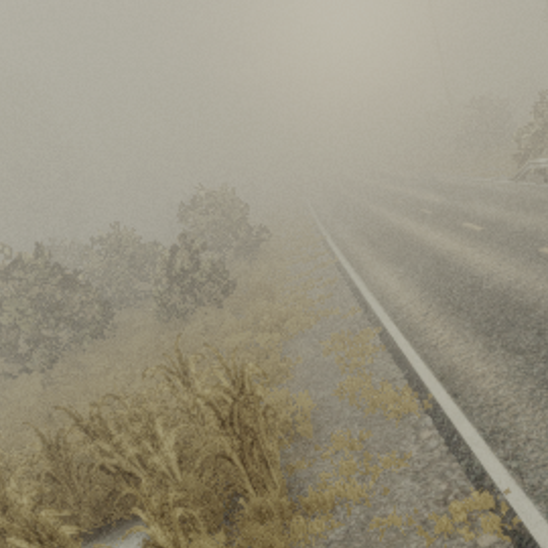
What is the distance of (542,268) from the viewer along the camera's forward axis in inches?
474

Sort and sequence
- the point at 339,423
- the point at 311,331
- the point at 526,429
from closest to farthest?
the point at 526,429 → the point at 339,423 → the point at 311,331

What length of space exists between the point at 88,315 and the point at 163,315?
218cm

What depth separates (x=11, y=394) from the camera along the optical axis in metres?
16.6

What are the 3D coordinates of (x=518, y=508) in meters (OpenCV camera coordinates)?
(2.21, 2.12, 5.47)

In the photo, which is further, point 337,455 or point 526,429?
point 337,455

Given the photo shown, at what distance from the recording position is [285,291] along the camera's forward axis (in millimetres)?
19818

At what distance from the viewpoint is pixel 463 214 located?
20833 millimetres

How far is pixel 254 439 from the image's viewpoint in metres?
7.32

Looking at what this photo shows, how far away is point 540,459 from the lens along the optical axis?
6.05 metres

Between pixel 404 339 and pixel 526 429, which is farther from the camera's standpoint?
pixel 404 339

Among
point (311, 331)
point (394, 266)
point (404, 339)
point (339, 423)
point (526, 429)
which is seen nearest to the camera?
point (526, 429)

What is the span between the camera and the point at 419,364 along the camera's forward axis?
9.74m

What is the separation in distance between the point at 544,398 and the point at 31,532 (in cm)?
568

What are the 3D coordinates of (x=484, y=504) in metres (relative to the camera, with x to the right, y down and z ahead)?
(1.98, 2.17, 5.73)

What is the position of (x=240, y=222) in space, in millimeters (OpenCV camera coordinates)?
(-1317, -1950, 28065)

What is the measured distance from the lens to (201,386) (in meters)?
8.80

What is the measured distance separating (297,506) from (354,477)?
73 cm

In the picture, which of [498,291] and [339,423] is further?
[498,291]

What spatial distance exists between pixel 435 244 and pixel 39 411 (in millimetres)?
10880

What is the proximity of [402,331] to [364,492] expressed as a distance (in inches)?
201

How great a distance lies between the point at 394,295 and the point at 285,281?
765cm

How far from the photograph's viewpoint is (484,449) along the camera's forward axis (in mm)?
6654
